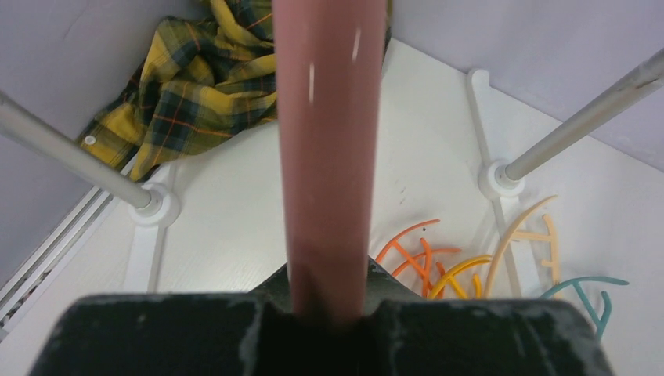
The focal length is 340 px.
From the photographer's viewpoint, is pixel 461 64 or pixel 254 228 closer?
pixel 254 228

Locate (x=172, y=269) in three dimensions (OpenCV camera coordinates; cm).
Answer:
(-21.0, 10.2, 43.0)

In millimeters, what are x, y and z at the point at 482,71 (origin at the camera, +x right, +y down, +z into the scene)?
(230, -185, 533)

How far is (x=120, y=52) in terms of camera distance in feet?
1.426

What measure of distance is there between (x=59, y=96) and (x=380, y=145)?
0.411 metres

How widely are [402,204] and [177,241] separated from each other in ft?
1.005

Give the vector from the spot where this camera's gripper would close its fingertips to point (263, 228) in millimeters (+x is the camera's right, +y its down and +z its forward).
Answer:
(-97, 34, 305)

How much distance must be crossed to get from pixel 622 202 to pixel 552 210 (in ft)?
0.375

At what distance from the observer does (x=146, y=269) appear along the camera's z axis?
0.411m

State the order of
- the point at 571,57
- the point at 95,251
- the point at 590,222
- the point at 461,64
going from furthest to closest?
the point at 461,64, the point at 590,222, the point at 571,57, the point at 95,251

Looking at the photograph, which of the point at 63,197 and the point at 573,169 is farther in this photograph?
the point at 573,169

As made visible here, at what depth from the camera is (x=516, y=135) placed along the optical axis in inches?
20.69

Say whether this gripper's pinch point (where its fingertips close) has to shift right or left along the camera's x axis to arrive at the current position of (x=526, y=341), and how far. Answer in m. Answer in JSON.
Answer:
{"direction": "right", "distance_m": 0.020}

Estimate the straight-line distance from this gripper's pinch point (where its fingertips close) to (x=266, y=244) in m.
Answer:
0.316

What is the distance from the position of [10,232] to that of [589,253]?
0.770m

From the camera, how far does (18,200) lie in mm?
411

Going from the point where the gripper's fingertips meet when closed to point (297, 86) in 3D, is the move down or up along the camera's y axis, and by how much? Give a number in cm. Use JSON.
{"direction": "up", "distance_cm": 3.4}

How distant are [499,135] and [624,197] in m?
0.210

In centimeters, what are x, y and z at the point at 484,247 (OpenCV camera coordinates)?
(20.2, 8.0, 46.4)

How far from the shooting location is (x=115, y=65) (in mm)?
439

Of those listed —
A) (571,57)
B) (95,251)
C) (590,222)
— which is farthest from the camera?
(590,222)

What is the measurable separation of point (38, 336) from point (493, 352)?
1.768ft

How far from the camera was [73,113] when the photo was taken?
0.420 m

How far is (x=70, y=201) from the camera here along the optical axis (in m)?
0.475

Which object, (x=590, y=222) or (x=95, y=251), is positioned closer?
(x=95, y=251)

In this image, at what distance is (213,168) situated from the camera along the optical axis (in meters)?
0.477

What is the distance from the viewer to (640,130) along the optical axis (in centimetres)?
48.8
